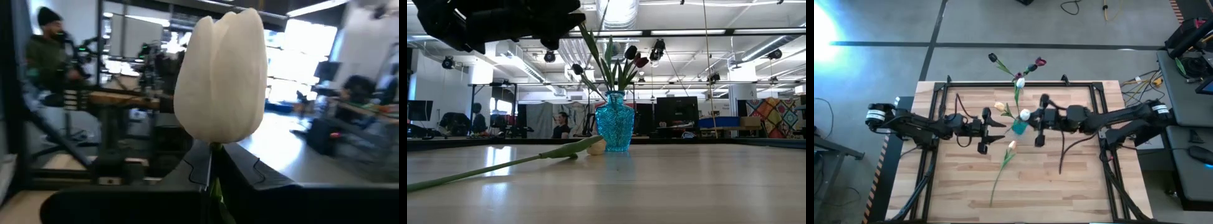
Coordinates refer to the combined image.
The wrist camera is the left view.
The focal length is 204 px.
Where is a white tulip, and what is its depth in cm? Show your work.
Location: (221, 74)
Edges: (179, 71), (266, 77)
Size in pixels = sqrt((266 - 179)^2 + (77 - 71)^2) = 87 px
True size ≈ 3.7 cm
Depth = focal length * true size / size in pixels = 204 * 3.7 / 87 = 8.7 cm
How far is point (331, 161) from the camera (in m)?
2.915
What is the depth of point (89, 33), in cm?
325.2
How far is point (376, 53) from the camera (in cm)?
397.9
